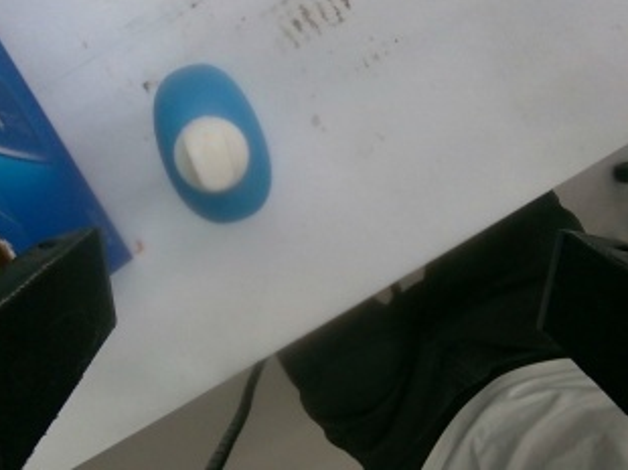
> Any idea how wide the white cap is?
I'd say 3.2cm.
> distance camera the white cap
Depth: 18.5cm.
